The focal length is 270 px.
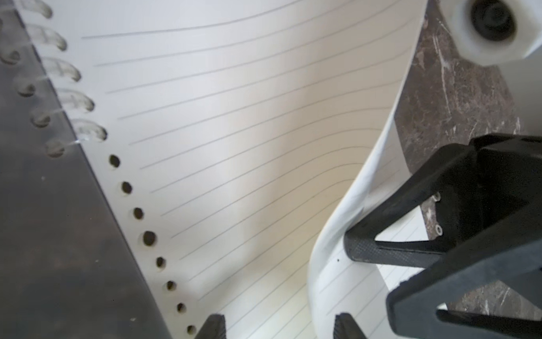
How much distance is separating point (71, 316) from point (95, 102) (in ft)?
0.227

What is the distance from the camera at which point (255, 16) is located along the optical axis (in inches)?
5.36

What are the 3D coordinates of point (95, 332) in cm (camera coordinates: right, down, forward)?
(-6.1, 5.3, 9.3)

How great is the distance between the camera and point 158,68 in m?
0.111

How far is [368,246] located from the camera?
135mm

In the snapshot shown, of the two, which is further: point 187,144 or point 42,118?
point 187,144

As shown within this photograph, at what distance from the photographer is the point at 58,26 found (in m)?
0.095

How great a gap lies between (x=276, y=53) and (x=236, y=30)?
0.87 inches

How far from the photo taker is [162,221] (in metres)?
0.107

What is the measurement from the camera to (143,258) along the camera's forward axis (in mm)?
103

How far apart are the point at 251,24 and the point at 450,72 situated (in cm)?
22.5

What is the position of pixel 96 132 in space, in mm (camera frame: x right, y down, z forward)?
(-63, -12, 99)

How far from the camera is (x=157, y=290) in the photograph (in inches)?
4.10

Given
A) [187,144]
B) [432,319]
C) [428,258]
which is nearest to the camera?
[432,319]

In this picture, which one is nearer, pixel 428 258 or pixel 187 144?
pixel 187 144

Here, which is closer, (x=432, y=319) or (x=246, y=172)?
(x=432, y=319)

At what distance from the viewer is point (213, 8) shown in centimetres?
12.6

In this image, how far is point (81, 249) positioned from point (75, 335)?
0.026 m

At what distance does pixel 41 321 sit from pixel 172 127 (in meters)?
0.074

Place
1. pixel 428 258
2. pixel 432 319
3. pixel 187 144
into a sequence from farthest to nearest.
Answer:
pixel 428 258 > pixel 187 144 > pixel 432 319

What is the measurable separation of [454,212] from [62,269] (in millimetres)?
174

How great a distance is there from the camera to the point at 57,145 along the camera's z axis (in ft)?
0.303

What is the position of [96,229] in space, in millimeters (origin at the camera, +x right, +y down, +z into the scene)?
(-62, 20, 96)
